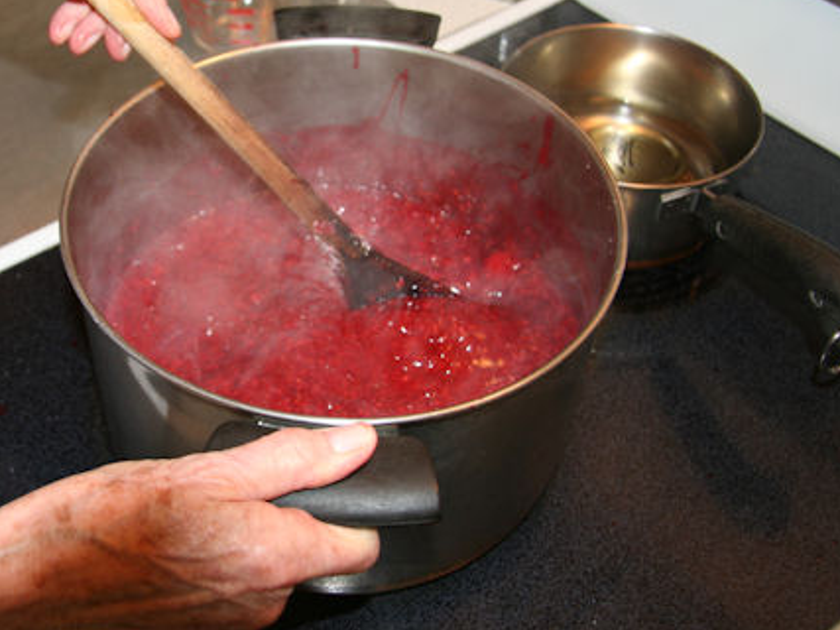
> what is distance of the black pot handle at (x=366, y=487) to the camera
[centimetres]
55.6
